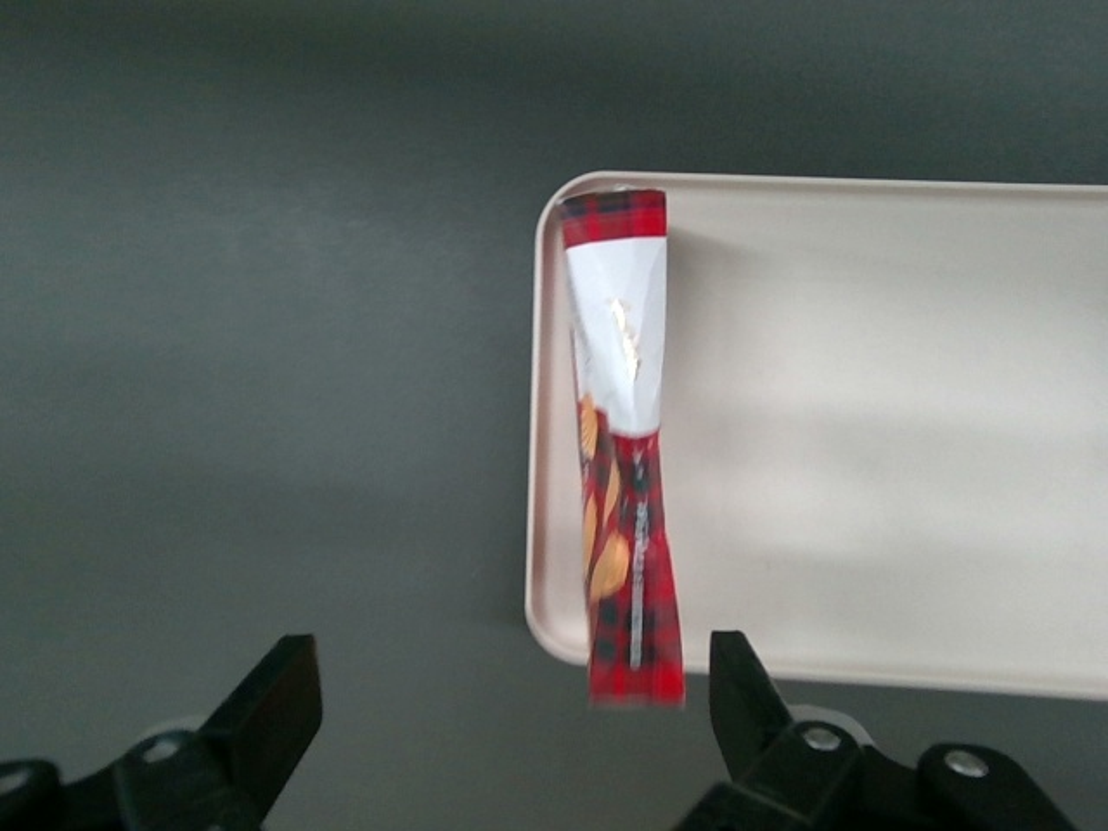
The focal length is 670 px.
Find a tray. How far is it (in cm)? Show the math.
Pixel: (887, 388)
Edge pixels: (815, 679), (830, 180)
Size in the image = sqrt((830 - 815)**2 + (679 - 180)**2) = 499 px
True size ~ 27.1 cm
Depth = focal length * true size / size in the image = 670 * 27.1 / 499 = 36.4 cm
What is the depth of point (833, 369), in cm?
35.1
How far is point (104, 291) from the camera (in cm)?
37.5
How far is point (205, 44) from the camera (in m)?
0.348
